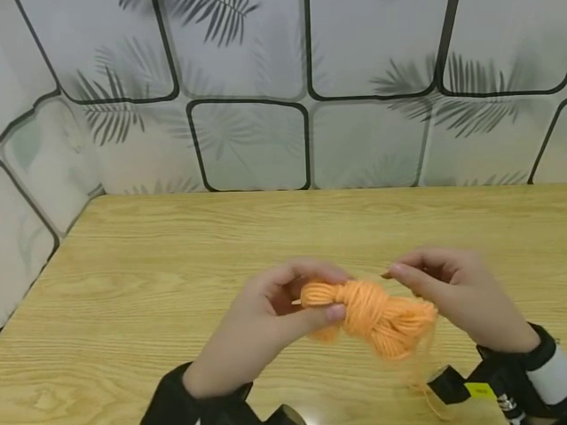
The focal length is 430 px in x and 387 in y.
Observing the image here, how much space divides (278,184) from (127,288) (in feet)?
1.027

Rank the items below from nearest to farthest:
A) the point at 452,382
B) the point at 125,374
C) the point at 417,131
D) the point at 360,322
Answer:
1. the point at 360,322
2. the point at 452,382
3. the point at 125,374
4. the point at 417,131

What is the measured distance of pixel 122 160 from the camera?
740mm

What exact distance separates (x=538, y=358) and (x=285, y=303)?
0.193 metres

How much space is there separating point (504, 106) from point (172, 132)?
0.529 metres

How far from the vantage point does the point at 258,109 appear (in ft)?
2.199

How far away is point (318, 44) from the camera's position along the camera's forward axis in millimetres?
588

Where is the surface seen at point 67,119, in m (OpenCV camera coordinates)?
(-0.344, -0.165, 0.712)

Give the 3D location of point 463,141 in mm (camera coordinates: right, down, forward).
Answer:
(296, -131, 683)

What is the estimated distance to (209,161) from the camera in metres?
0.742

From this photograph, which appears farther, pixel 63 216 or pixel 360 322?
pixel 63 216

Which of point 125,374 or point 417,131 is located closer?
point 125,374

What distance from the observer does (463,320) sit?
320 mm

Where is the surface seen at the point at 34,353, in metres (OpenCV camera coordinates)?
(-0.302, 0.192, 0.541)

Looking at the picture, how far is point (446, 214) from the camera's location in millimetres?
693

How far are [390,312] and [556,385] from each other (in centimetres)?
13.8

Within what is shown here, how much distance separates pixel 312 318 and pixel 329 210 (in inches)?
17.51

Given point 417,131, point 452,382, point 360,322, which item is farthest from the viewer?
point 417,131

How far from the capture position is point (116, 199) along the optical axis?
0.787m

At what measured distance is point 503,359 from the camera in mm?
318

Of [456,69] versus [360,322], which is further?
[456,69]

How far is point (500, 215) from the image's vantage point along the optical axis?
67.8 centimetres

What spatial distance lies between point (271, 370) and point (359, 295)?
0.861 feet
